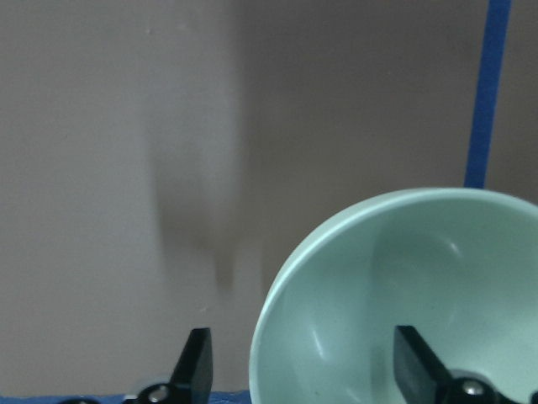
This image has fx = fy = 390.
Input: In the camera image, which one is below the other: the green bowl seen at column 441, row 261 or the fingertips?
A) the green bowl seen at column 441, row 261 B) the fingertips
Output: B
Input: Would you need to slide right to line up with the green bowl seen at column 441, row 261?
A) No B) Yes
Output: B
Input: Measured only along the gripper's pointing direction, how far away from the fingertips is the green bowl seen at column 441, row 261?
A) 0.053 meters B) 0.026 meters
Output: B
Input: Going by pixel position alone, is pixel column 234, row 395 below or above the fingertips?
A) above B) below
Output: B
